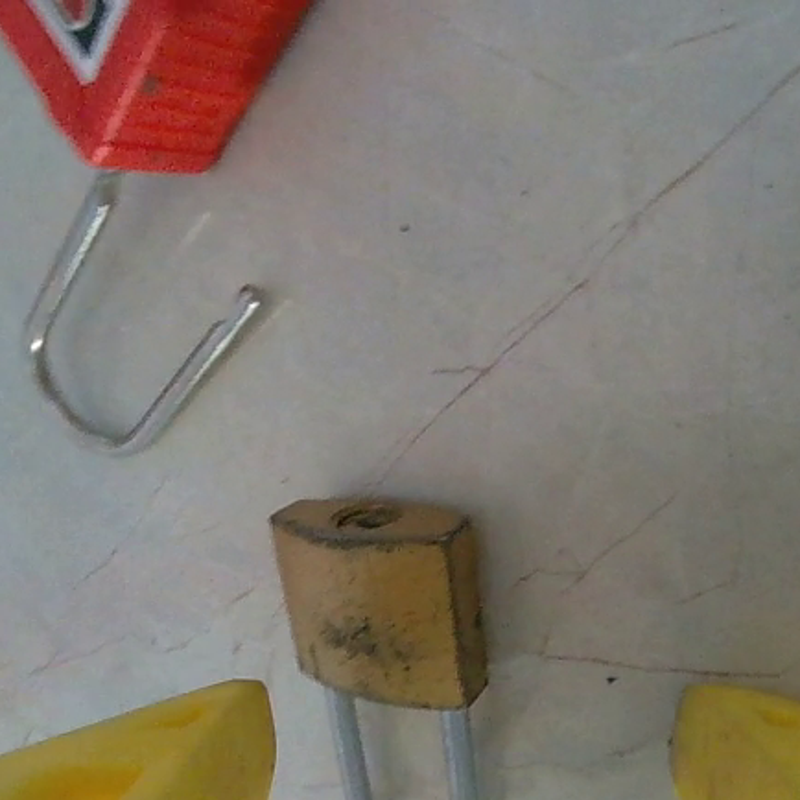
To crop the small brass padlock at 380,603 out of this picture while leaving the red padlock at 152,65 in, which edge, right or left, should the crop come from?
right
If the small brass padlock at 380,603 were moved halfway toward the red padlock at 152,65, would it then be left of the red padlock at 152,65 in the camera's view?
no
